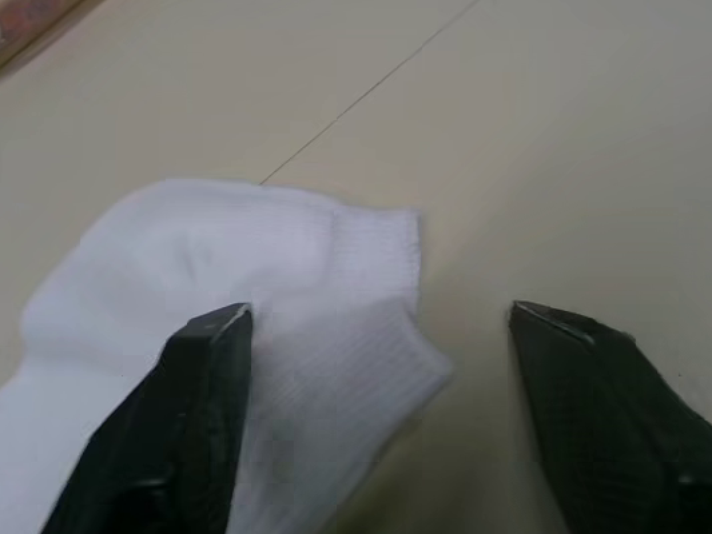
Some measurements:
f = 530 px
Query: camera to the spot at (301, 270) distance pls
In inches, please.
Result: approximately 4.3in
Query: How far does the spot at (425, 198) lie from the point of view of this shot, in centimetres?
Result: approximately 13.7cm
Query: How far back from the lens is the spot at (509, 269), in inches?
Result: approximately 4.6in
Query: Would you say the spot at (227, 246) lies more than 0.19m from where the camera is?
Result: no
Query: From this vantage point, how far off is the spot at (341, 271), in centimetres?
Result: approximately 10.8cm
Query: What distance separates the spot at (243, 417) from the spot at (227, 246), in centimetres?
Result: approximately 4.8cm
